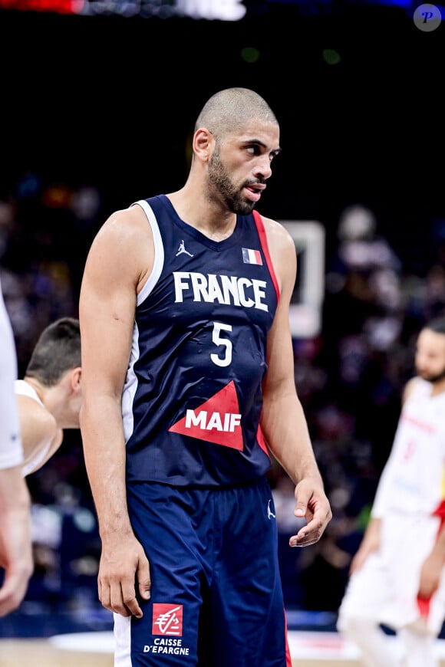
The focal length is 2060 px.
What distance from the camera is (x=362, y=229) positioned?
3112 centimetres

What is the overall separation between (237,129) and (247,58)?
20.2m

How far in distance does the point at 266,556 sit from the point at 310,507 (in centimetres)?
21

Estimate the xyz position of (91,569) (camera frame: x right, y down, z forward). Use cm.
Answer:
(-130, 234, 2048)

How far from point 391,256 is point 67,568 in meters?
11.8

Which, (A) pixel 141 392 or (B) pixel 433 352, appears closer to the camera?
(A) pixel 141 392

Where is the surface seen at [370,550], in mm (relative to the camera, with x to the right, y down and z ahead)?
(874, 1283, 12211)

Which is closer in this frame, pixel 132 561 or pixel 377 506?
pixel 132 561

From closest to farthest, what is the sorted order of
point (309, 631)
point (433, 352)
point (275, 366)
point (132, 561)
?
point (132, 561) < point (275, 366) < point (433, 352) < point (309, 631)

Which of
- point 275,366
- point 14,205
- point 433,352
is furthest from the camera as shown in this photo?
point 14,205

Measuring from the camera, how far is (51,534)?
2077 centimetres

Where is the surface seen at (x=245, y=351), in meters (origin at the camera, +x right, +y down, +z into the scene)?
(0.07, 0.06, 6.53)

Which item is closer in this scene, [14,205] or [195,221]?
[195,221]

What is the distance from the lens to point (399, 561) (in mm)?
12008

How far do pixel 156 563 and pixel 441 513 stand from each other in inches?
232

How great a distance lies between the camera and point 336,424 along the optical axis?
28156 millimetres

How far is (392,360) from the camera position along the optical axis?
2953 cm

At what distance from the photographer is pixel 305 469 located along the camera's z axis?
682cm

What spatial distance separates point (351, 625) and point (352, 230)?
64.4 feet

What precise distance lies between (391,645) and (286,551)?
5278mm

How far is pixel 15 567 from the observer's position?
410 centimetres

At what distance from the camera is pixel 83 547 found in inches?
811

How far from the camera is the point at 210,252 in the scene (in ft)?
21.8
